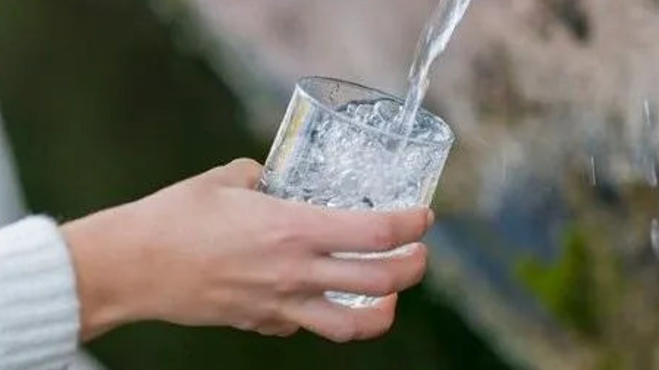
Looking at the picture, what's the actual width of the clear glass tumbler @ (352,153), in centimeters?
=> Approximately 7.5 centimeters.
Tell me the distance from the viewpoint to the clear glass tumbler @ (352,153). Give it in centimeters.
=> Roughly 88.5 centimeters.
